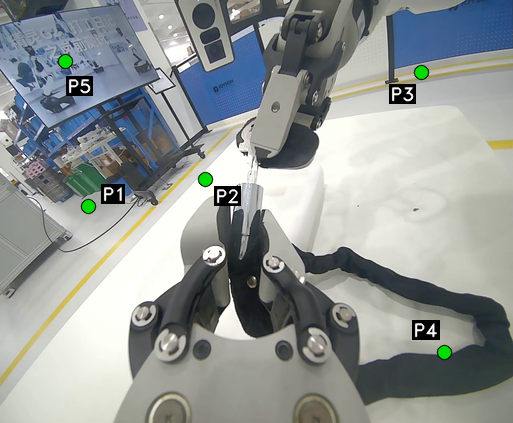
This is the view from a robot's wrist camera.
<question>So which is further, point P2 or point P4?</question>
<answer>point P2</answer>
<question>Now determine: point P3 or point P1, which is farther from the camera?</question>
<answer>point P1</answer>
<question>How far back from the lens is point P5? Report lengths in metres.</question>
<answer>1.55</answer>
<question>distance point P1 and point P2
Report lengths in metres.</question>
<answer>3.78</answer>
